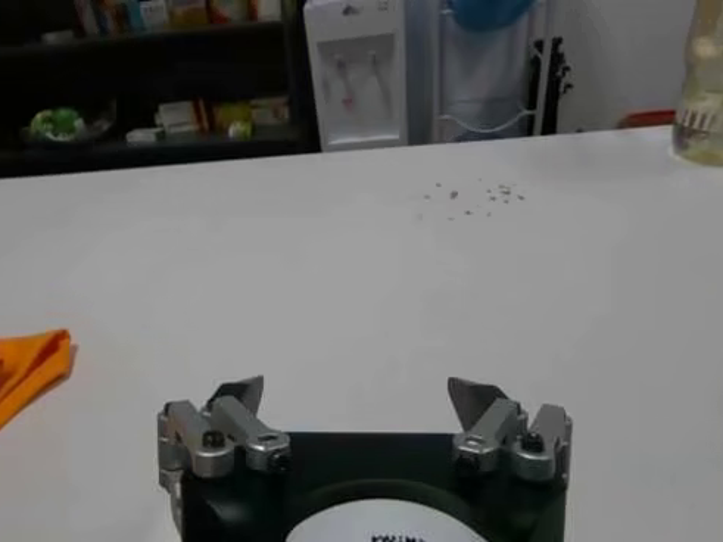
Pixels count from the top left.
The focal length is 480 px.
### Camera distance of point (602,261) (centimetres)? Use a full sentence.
The z-distance from the camera to point (602,261) is 41.5 centimetres.

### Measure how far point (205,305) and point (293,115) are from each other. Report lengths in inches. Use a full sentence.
The segment joining point (205,305) and point (293,115) has a length of 60.8 inches.

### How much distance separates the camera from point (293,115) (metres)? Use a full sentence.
Point (293,115) is at a depth of 1.821 metres.

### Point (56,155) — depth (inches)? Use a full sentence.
The distance between the lens and point (56,155) is 70.6 inches.

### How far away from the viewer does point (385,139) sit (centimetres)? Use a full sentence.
The distance from the camera to point (385,139) is 165.1 centimetres.

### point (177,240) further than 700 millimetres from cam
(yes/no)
No

